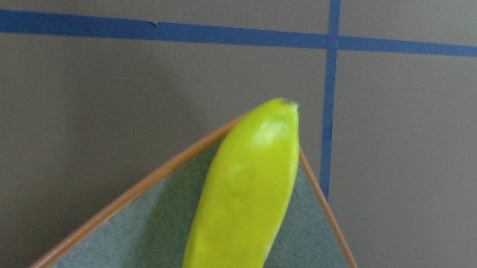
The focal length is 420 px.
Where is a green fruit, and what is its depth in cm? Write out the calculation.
Pixel: (244, 201)
Endpoints: (200, 201), (280, 225)
Apparent span = √((280 - 200)² + (225 - 201)²) = 84 px
Real span ≈ 3.4 cm
Distance from the camera = focal length · real span / apparent span = 420 · 3.4 / 84 = 17.0 cm
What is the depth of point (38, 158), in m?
0.202
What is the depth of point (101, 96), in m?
0.215
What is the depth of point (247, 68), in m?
0.264
